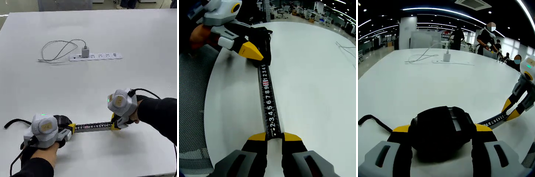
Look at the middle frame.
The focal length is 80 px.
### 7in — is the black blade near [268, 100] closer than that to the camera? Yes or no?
Yes

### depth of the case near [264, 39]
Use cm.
About 15cm

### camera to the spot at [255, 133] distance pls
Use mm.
About 123mm

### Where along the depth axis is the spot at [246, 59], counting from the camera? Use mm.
About 210mm

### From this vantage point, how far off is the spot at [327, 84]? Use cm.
About 15cm

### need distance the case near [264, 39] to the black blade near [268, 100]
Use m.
About 0.13m

